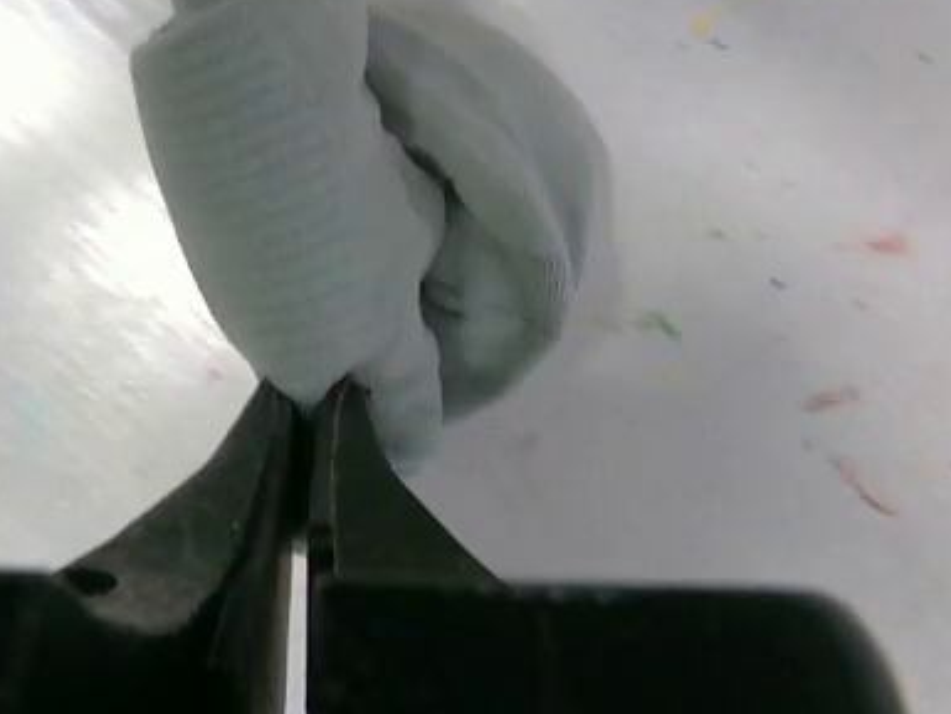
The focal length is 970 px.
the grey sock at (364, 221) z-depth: 13cm.
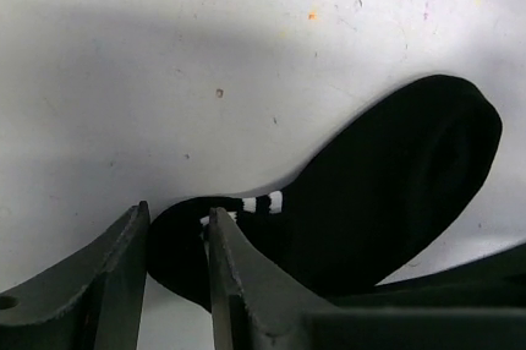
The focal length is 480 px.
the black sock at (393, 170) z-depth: 20cm.
